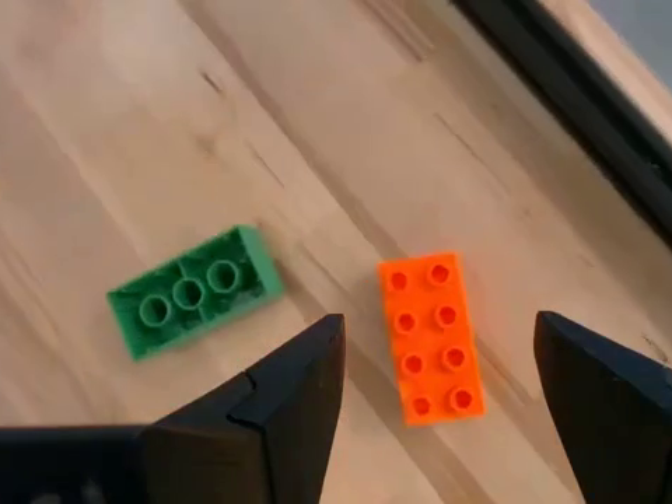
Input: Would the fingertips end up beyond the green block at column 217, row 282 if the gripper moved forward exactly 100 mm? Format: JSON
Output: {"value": true}
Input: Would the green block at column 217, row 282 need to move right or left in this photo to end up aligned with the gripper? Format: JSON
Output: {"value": "right"}
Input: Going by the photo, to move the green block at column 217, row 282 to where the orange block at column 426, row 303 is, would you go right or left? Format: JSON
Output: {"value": "right"}
